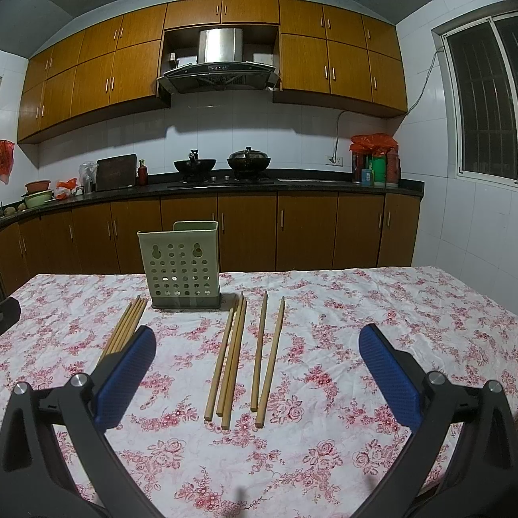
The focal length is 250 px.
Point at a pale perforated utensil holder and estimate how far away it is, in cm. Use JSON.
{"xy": [181, 258], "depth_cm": 38.6}
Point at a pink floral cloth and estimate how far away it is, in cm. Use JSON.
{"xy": [330, 439], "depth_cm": 18.8}
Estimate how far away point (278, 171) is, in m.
2.00
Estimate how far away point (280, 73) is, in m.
1.41
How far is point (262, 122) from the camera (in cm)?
185.1
